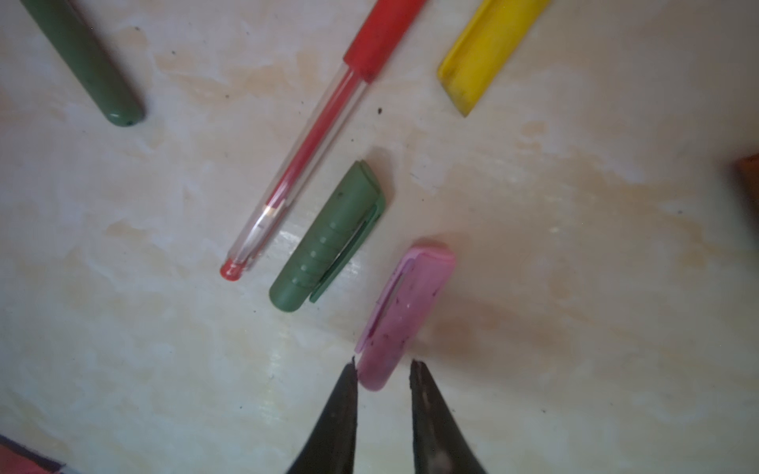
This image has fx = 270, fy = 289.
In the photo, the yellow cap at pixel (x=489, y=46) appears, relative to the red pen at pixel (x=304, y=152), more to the right.
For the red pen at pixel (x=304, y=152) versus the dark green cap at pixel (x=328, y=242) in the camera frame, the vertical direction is up.
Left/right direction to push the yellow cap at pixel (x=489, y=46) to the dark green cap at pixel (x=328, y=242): left.
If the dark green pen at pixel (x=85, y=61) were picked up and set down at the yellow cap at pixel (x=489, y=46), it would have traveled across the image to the right.
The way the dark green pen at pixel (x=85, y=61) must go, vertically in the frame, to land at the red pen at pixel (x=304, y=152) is down.
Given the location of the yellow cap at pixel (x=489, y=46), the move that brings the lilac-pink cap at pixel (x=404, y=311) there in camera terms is 2 centimeters to the right, 7 centimeters up and 2 centimeters back.
